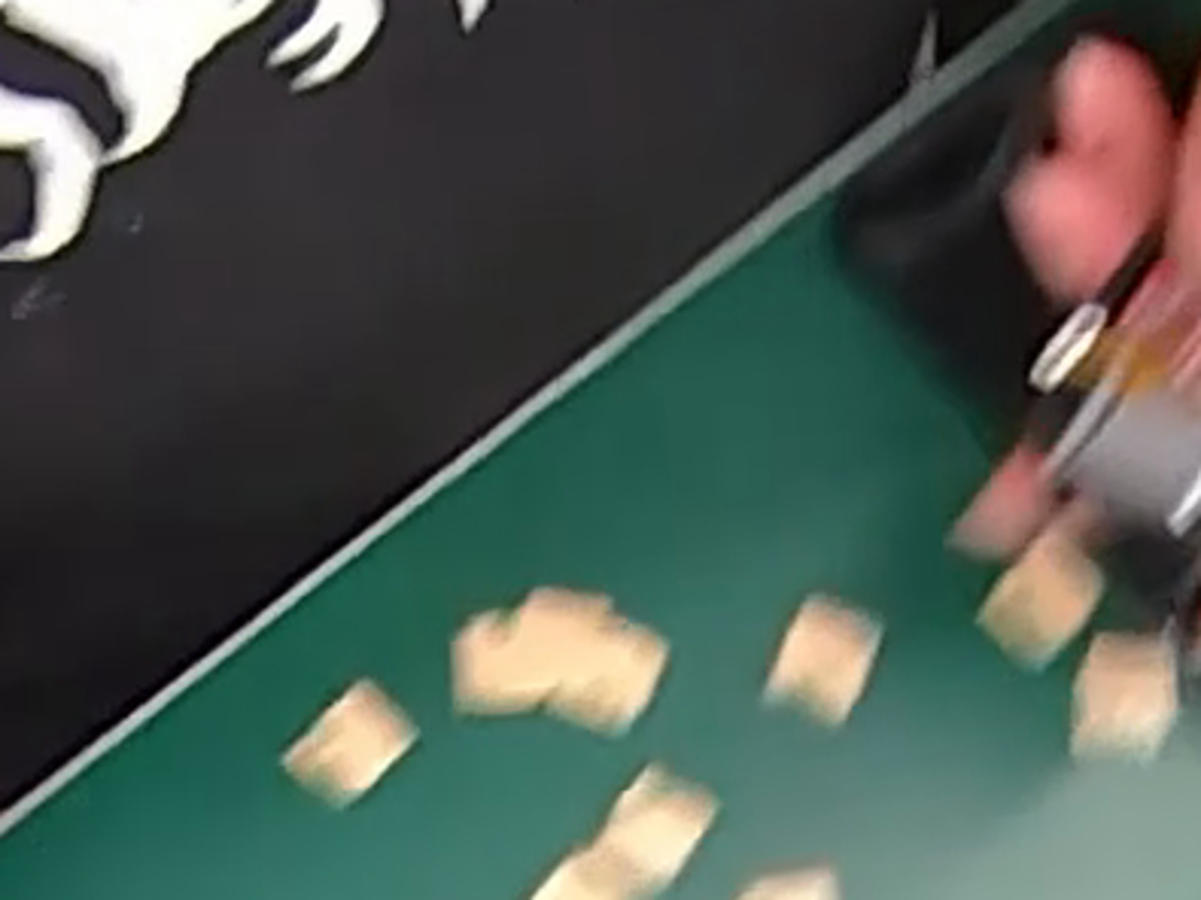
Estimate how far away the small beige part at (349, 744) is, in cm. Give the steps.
Opposite edges: (306, 790), (395, 701)
True span: about 2.3 cm
Span in pixels = sqrt((395 - 306)^2 + (790 - 701)^2) = 126 px
Focal length: about 2110 px
Depth = focal length * true span / span in pixels = 2110 * 2.3 / 126 = 38.5 cm
